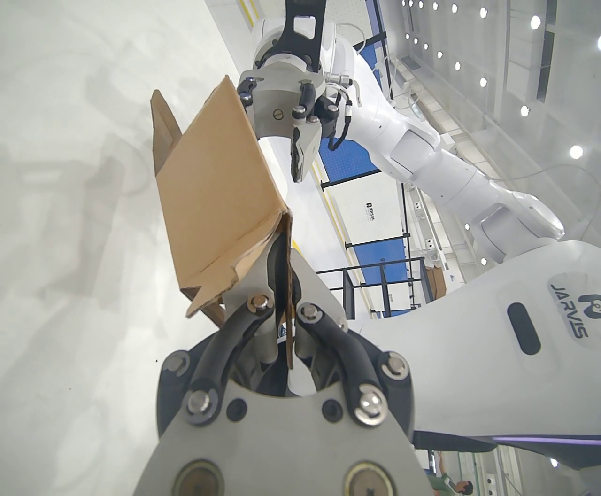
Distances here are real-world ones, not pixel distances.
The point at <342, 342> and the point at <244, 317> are 4 cm apart.
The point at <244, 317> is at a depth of 8 cm.
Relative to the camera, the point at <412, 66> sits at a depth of 511 cm.
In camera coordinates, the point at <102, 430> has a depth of 18 cm.
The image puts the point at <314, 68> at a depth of 21 cm.
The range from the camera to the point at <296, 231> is 234 cm.
